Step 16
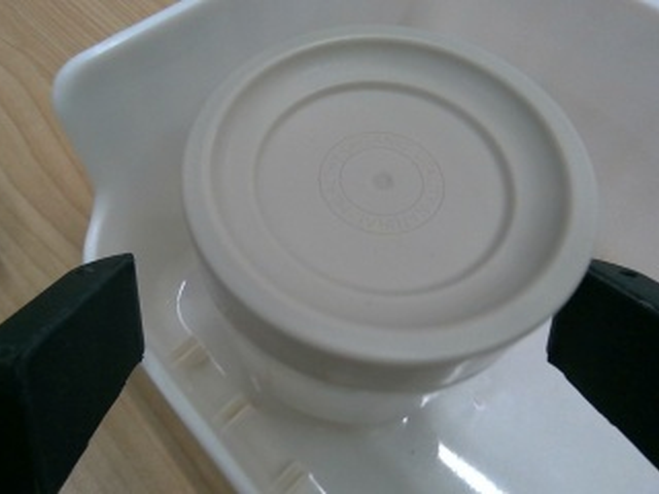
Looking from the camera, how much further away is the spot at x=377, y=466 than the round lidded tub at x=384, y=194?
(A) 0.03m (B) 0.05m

(B) 0.05m

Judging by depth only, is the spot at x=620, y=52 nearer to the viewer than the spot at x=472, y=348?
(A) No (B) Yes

(A) No

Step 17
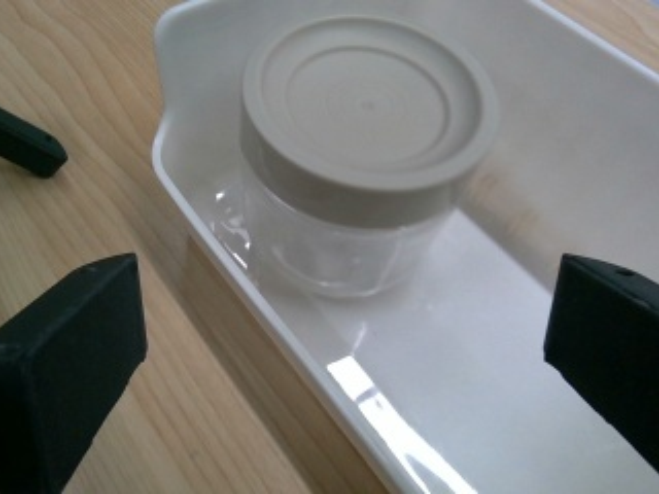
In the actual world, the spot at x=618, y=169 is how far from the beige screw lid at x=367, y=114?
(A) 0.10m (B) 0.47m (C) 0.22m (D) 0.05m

(A) 0.10m

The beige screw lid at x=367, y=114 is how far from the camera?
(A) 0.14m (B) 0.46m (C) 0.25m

(A) 0.14m

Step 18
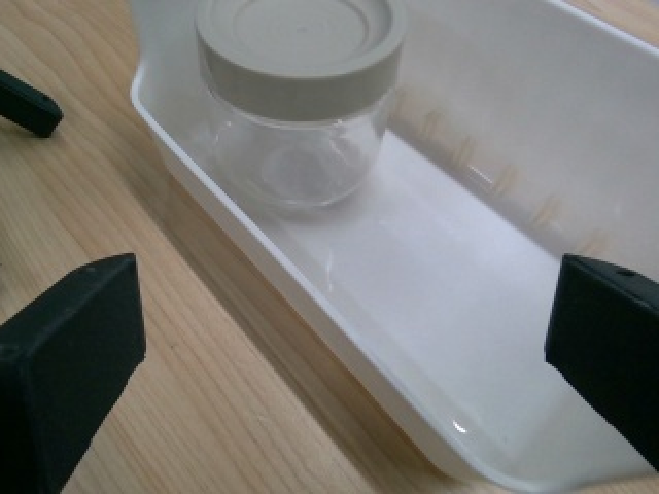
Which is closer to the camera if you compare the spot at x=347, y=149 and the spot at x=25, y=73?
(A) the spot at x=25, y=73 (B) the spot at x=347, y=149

(B) the spot at x=347, y=149

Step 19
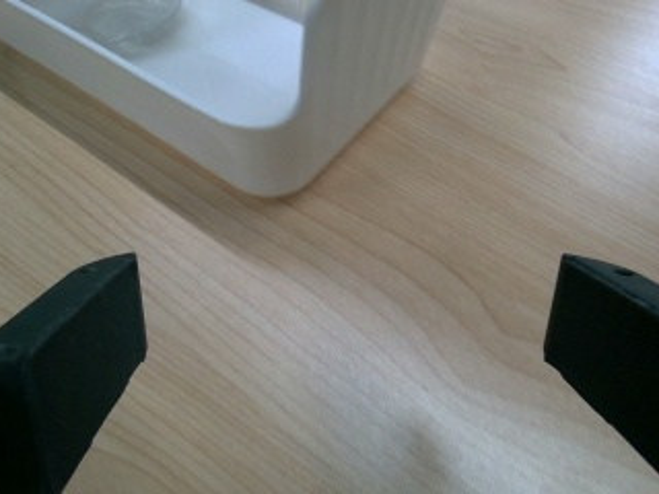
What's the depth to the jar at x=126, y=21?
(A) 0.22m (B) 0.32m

(A) 0.22m

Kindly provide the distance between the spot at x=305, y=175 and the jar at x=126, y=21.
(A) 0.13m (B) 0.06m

(A) 0.13m

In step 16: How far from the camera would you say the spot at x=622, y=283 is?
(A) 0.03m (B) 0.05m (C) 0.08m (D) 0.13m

(C) 0.08m

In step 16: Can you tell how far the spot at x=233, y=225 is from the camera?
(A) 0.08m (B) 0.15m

(A) 0.08m

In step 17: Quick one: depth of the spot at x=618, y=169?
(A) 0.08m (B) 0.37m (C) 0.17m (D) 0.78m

(C) 0.17m

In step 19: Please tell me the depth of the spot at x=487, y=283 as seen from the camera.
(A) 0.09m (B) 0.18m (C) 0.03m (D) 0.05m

(B) 0.18m

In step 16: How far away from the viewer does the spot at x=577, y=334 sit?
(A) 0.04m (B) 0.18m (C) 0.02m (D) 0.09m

(D) 0.09m

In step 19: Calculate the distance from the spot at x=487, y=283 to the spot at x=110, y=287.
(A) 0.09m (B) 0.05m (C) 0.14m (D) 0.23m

(C) 0.14m

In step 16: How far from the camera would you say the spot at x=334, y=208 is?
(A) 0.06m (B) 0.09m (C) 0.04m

(B) 0.09m

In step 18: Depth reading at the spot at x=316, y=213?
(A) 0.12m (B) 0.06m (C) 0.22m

(C) 0.22m

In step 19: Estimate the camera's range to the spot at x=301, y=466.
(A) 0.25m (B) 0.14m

(B) 0.14m

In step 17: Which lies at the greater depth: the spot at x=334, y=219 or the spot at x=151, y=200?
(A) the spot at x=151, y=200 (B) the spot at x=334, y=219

(A) the spot at x=151, y=200

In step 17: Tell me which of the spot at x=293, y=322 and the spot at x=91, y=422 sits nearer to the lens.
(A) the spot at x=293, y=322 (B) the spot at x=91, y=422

(B) the spot at x=91, y=422

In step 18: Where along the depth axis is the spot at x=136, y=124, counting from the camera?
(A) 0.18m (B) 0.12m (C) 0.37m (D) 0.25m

(D) 0.25m

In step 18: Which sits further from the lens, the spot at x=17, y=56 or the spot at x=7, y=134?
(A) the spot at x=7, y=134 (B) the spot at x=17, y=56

(B) the spot at x=17, y=56

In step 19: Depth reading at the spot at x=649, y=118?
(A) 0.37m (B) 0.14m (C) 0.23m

(C) 0.23m

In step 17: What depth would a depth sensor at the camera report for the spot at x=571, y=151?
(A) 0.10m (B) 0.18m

(B) 0.18m

